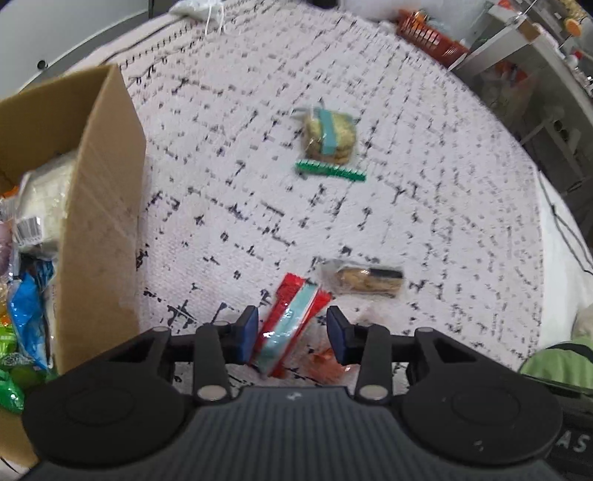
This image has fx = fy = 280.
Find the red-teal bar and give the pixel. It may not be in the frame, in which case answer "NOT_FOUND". <289, 326>
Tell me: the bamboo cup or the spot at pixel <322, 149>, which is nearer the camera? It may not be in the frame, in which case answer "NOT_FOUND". NOT_FOUND
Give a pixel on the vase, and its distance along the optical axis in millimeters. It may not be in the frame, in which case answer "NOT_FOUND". NOT_FOUND
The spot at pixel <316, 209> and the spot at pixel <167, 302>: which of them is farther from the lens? The spot at pixel <316, 209>.
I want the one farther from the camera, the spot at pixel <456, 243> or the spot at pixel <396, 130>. The spot at pixel <396, 130>.
